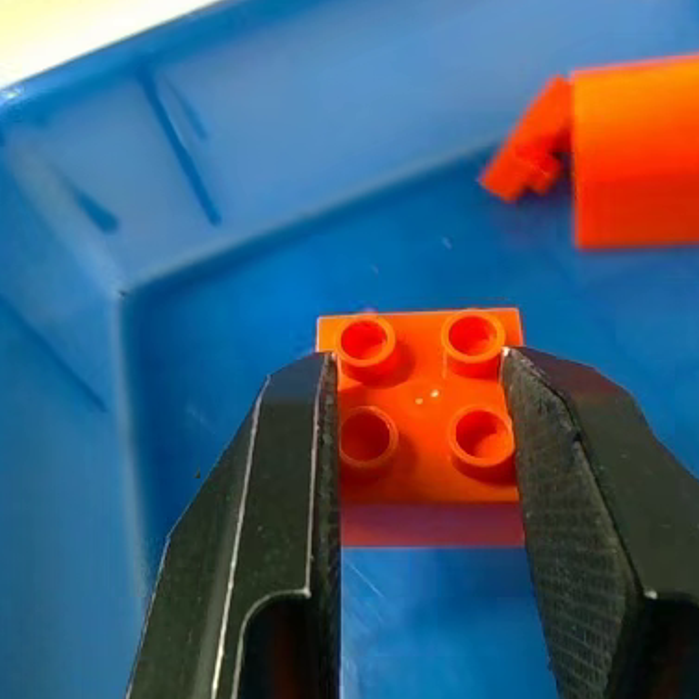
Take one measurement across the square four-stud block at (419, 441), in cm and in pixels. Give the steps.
Physical size ≈ 3.4 cm
Endpoints: (419, 312), (419, 546)
Size in the image = 546 - 312 = 234 px
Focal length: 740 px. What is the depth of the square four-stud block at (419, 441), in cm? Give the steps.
Distance = focal length * physical size / size in the image = 740 * 3.4 / 234 = 10.8 cm
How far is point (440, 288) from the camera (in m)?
0.179
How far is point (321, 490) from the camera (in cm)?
6.8
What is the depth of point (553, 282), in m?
0.171
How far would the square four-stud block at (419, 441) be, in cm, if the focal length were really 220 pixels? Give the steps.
Distance = focal length * physical size / size in the image = 220 * 3.4 / 234 = 3.2 cm
